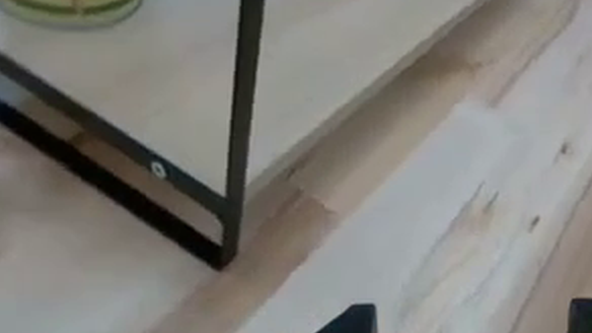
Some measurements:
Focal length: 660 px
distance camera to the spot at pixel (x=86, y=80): 12.2 inches.
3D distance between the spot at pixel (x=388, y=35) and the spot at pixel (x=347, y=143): 2.6 inches.
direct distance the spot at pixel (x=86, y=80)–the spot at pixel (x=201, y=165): 2.7 inches.
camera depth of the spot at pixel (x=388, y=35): 14.9 inches.
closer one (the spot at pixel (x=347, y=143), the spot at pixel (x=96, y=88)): The spot at pixel (x=96, y=88).
